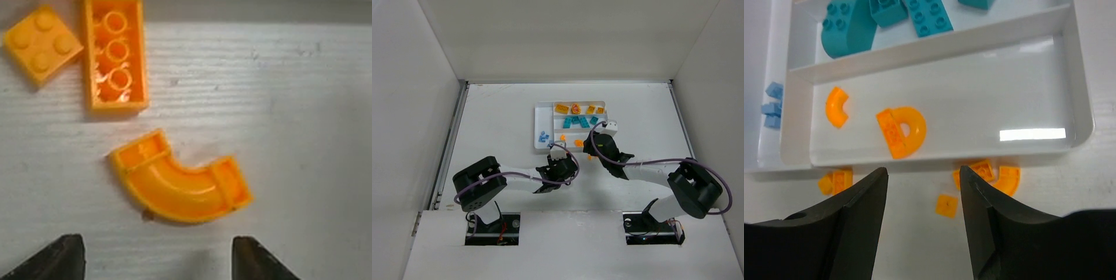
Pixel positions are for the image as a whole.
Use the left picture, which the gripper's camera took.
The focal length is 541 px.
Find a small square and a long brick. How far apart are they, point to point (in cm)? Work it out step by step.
Small square: at (41, 41), depth ≈ 14.6 cm
Long brick: at (116, 50), depth ≈ 15.3 cm
Difference in the image plane ≈ 1.9 cm
Depth difference = 15.3 − 14.6 = 0.7 cm
Distance = √(difference in the image plane² + depth difference²) = √(1.9² + 0.7²) = 2.0 cm
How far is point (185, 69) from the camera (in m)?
0.17
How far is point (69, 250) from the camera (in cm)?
13.1
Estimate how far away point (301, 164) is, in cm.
17.6
